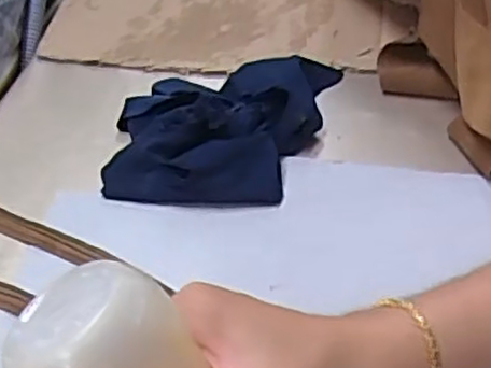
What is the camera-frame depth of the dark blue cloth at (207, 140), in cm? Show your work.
Edge pixels: (103, 194), (342, 73)
Actual size across the line of sight ≈ 19.9 cm
Apparent size = √((342 - 103)² + (194 - 73)²) = 268 px
Focal length ≈ 740 px
Distance = focal length × actual size / apparent size = 740 × 19.9 / 268 = 54.9 cm
